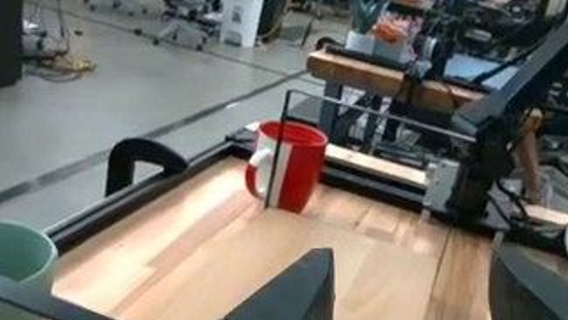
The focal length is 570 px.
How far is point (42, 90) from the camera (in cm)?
352.2
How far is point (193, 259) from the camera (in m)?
0.577
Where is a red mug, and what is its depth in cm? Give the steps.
Location: (290, 137)
Endpoints: (253, 155), (319, 174)
Size in the image = sqrt((319 - 253)^2 + (174 - 155)^2) = 69 px
Actual size: about 8.4 cm
Depth = focal length * actual size / size in the image = 570 * 8.4 / 69 = 69.4 cm
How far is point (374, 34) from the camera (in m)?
2.074
